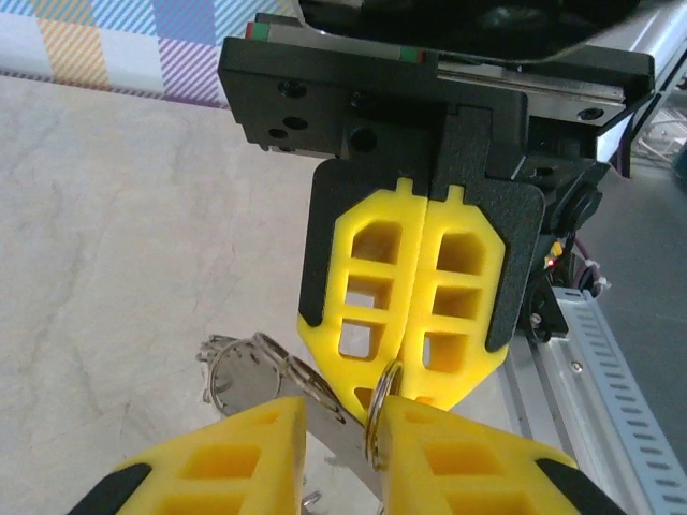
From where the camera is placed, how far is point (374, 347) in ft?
0.327

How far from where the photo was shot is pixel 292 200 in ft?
1.621

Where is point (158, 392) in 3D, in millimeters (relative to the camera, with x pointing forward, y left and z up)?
(303, 129, -96)

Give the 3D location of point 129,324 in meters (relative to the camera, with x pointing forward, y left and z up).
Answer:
(0.340, 0.169, -0.053)

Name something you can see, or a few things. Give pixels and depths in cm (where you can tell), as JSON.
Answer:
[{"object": "rail", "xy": [601, 366], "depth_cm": 37.5}, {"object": "flat key blade", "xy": [341, 431], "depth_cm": 10.4}, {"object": "keyring", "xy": [375, 412]}]

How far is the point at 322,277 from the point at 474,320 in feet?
0.119

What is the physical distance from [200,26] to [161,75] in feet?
0.346

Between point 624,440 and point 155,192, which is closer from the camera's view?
point 624,440

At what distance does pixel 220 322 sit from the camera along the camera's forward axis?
0.354m

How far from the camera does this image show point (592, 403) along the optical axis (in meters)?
0.345

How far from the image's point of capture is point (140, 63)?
2.141ft

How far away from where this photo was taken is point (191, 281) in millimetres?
382

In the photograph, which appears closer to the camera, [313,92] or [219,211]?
[313,92]

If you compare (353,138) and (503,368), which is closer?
(353,138)

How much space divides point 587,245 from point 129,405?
1.677 ft

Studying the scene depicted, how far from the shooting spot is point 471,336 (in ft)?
0.319

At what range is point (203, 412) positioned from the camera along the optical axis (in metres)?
0.296

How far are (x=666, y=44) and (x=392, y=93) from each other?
1.058 ft
